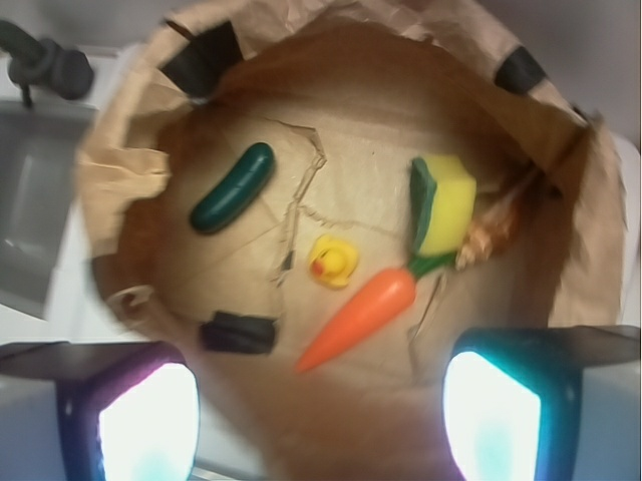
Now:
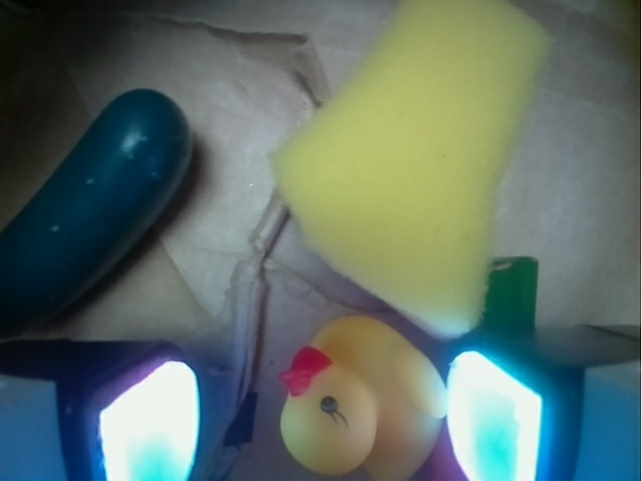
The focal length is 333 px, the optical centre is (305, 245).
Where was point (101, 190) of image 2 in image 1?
[252, 175]
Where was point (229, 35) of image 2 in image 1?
[286, 124]
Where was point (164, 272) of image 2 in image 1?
[261, 207]
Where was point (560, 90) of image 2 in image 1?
[401, 145]
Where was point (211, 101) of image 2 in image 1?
[279, 147]
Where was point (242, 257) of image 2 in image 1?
[290, 201]
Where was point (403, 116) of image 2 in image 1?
[346, 154]
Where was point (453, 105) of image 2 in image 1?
[363, 151]
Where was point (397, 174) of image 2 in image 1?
[344, 174]
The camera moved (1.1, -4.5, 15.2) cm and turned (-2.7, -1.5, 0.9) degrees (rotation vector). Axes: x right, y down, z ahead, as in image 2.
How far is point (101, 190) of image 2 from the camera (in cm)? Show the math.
Same point in image 1: (252, 175)
Lens distortion: small
Without the rotation = (252, 175) rotated by (2.7, 1.5, -0.9) degrees = (259, 160)
Shift in x = 259 − 101 = 158 px
Pixels from centre = 259 − 305 = -46 px
Depth = (focal length × move right − pixels from centre × move ahead) ÷ shift = (333 × 1.1 − (-46) × 15.2) ÷ 158 = (366.3 − (-699.2)) ÷ 158 = 1065.5 ÷ 158 = 6.7 cm
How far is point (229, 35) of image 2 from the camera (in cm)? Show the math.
Same point in image 1: (286, 124)
Lens distortion: too large to triangulate
Estimated depth ≈ 8.2 cm
